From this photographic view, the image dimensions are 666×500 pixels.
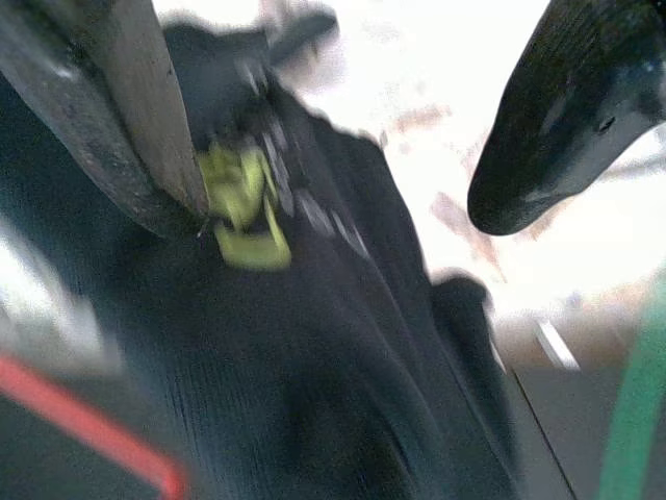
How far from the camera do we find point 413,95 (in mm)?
779

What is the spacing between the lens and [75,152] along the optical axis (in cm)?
6.3

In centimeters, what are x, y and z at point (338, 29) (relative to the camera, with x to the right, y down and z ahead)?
(1.0, -38.8, 71.1)

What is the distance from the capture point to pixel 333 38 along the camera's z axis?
71.8 centimetres

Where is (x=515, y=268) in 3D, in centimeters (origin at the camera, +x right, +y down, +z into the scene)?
(45.3, 3.2, 102.8)

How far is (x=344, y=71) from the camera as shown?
0.75m

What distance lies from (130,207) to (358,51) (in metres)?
0.75

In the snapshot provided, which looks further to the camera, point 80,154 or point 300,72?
point 300,72

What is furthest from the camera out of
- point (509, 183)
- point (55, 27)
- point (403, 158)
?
point (403, 158)

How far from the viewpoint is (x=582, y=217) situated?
948 millimetres

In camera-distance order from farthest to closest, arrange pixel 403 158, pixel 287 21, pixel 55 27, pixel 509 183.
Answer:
1. pixel 403 158
2. pixel 287 21
3. pixel 509 183
4. pixel 55 27

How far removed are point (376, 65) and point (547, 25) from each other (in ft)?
2.45

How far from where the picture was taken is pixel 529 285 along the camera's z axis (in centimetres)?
106.5

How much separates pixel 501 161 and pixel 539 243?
101.2 cm

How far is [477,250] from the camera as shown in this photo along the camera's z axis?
991 millimetres

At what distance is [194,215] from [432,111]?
79.0cm

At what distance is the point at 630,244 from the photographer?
3.269 feet

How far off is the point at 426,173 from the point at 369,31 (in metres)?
0.30

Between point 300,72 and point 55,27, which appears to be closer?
point 55,27

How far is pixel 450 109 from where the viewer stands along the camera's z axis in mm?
797

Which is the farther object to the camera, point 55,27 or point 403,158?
point 403,158

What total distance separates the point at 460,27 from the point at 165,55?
773mm

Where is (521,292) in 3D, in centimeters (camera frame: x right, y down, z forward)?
(49.1, 9.6, 107.7)
